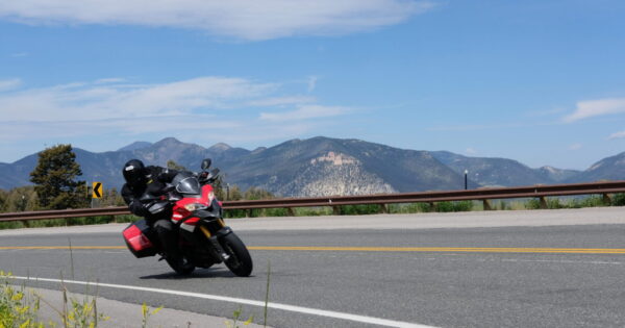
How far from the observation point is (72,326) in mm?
7156

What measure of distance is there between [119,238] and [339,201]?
313 inches

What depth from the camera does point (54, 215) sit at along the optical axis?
3117cm

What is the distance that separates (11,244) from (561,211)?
52.8ft

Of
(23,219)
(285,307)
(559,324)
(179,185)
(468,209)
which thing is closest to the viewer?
(559,324)

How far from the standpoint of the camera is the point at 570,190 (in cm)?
2117

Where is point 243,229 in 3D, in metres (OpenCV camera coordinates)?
(-2.01, 1.90, 20.81)

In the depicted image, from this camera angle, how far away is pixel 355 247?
13.2 meters

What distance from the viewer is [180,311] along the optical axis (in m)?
7.48

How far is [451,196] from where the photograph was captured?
22.5m

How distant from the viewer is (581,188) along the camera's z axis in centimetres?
2091

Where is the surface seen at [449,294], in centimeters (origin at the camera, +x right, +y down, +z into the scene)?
(143, 136, 749)

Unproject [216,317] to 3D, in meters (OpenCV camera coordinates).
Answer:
(-0.95, 1.51, 7.07)

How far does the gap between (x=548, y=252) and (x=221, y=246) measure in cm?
493

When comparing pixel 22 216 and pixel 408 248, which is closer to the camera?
pixel 408 248

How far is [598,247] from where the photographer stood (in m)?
11.1

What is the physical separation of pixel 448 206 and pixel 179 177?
14.9 m

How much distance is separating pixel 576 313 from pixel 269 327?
268 cm

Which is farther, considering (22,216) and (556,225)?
(22,216)

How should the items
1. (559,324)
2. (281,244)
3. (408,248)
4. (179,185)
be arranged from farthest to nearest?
(281,244) > (408,248) > (179,185) > (559,324)

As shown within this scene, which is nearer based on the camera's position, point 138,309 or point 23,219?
point 138,309

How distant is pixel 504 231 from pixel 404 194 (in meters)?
8.05

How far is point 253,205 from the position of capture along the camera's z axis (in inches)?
1034
